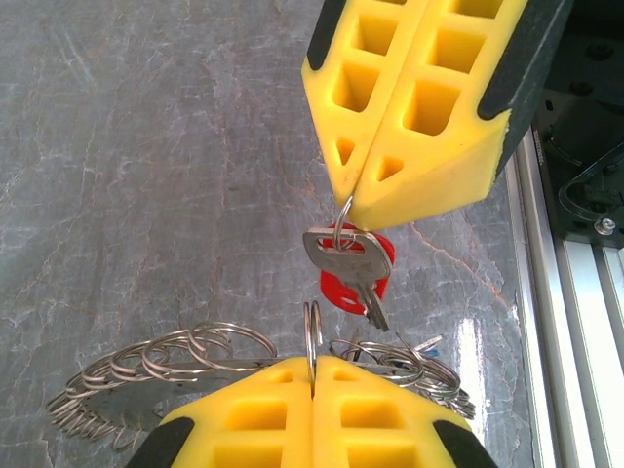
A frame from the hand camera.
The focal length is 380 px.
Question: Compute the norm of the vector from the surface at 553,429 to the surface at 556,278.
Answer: approximately 10.9 cm

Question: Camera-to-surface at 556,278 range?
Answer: approximately 28.6 cm

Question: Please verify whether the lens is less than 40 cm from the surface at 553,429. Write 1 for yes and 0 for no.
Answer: 1

